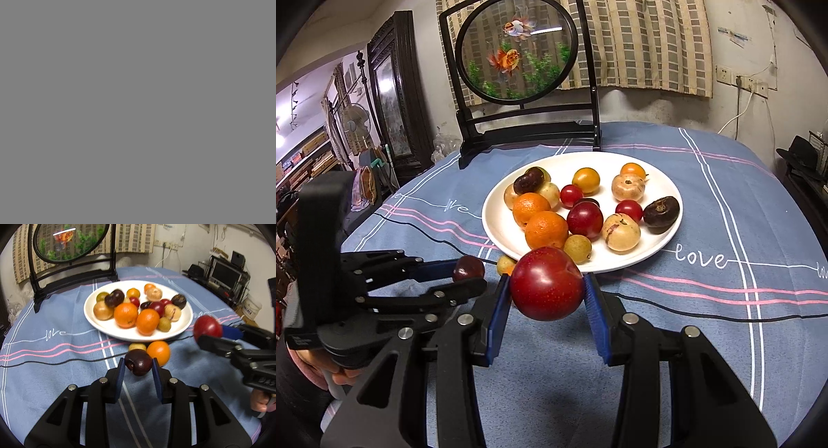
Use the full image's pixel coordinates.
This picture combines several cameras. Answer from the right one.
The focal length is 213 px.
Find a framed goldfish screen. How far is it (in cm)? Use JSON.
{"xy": [517, 55], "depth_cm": 35.7}
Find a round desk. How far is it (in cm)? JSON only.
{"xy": [724, 193], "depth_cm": 24.5}
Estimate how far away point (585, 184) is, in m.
0.283
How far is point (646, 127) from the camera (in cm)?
49.5
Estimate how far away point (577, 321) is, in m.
0.170
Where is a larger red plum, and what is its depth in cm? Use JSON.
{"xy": [547, 283], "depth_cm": 10.2}
